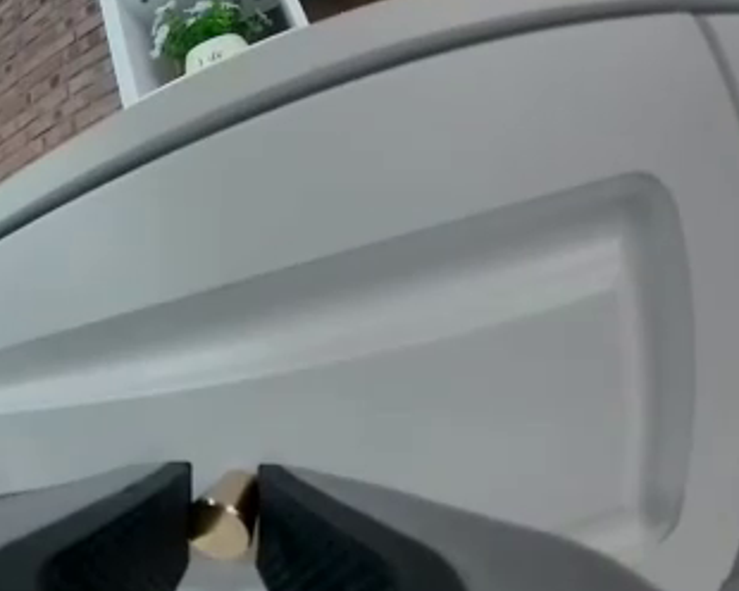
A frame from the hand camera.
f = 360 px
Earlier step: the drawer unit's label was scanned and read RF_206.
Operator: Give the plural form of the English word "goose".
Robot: Geese
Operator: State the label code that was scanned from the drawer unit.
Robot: RF_206
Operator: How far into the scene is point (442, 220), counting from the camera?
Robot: ~101 millimeters
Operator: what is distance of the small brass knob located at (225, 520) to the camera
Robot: ~88 millimeters
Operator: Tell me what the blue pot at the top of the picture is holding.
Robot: The pot is white, not blue, and it holds a green plant with white flowers.
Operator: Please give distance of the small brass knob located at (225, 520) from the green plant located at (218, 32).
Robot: ~635 millimeters
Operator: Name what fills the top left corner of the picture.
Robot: A brick wall
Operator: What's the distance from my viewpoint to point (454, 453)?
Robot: ~108 millimeters
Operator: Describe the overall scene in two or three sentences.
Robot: A dark two-fingered gripper is closed around a gold-coloured knob on a pale grey or white drawer or cabinet front with a recessed panel. Above it is a light-coloured top edge, with a potted plant in a white box-like shelf behind. A brick wall fills the upper left corner.
